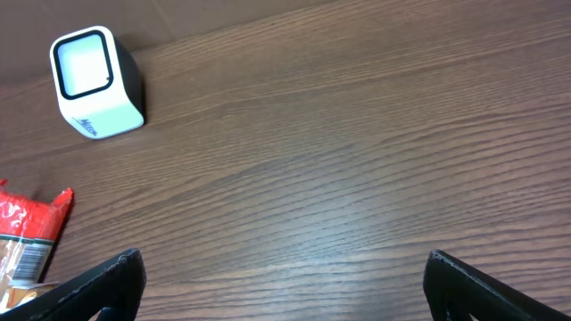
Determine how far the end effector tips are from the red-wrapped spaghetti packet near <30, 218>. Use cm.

About 38 centimeters.

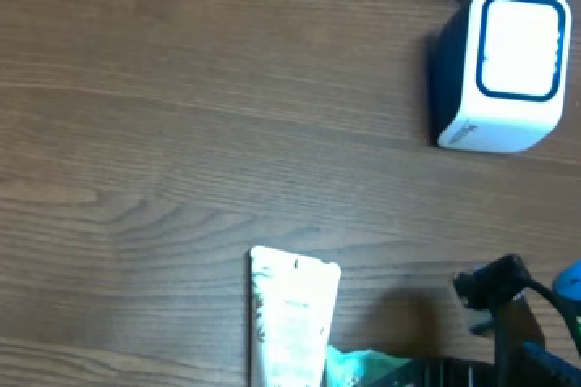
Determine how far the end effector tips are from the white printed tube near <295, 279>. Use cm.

About 33 centimeters.

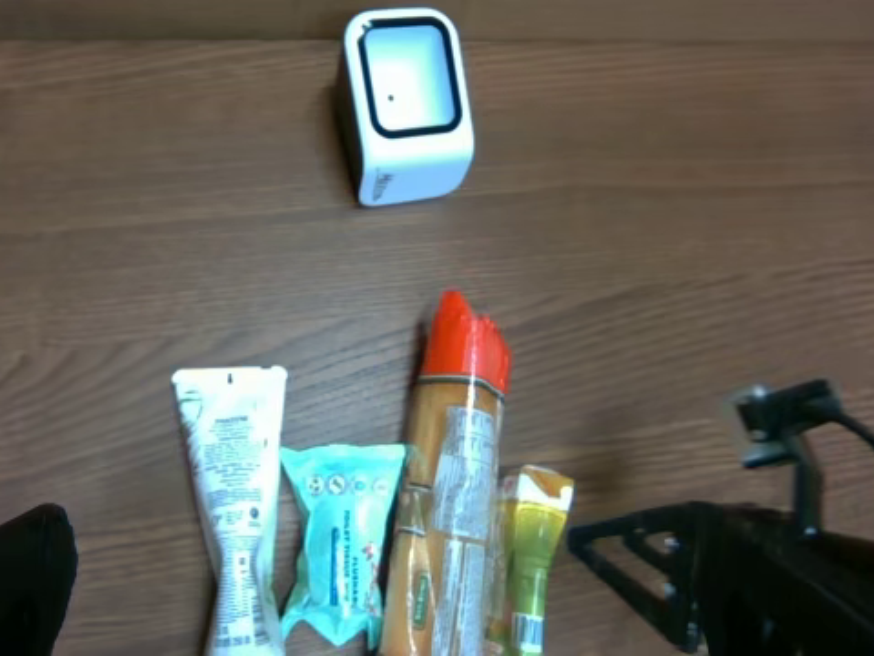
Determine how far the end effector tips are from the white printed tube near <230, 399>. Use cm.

About 32 centimeters.

